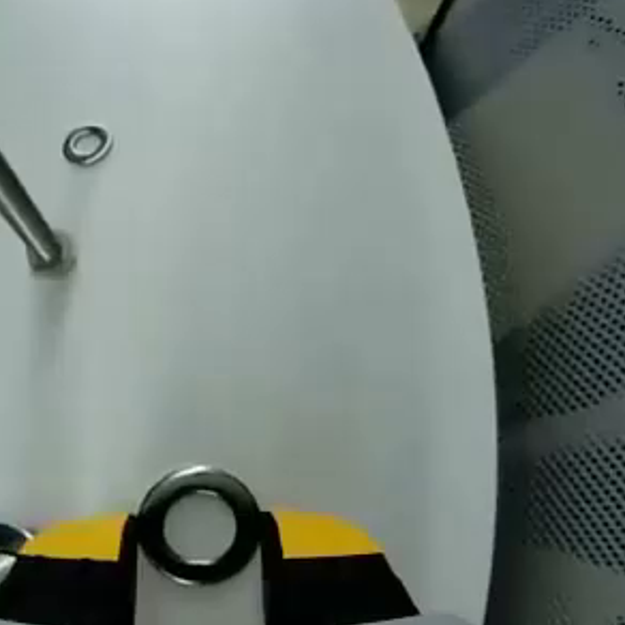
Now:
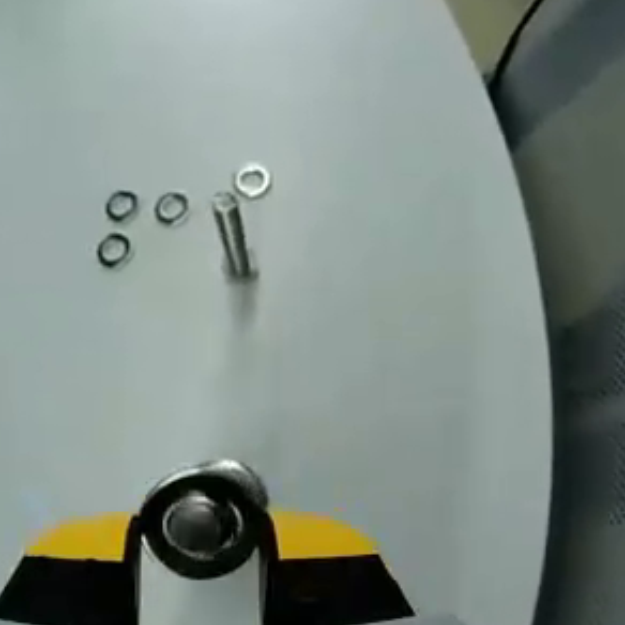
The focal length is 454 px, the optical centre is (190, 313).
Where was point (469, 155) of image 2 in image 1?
[395, 122]
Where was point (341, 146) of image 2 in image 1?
[222, 105]
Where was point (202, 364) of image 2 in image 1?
[8, 384]
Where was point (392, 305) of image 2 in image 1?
[273, 310]
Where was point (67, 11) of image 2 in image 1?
out of view
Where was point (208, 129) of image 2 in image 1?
[61, 88]
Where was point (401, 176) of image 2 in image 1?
[299, 142]
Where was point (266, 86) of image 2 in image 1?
[141, 40]
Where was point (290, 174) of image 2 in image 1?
[149, 138]
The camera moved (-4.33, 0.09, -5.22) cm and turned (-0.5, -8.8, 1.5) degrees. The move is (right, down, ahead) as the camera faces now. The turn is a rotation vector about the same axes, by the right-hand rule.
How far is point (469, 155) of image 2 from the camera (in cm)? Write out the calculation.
Match in image 1: (395, 122)
Lens distortion: too large to triangulate
Depth by eye ~ 20.6 cm
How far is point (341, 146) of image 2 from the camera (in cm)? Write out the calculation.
Match in image 1: (222, 105)
Lens distortion: too large to triangulate
Depth by eye ~ 22.2 cm
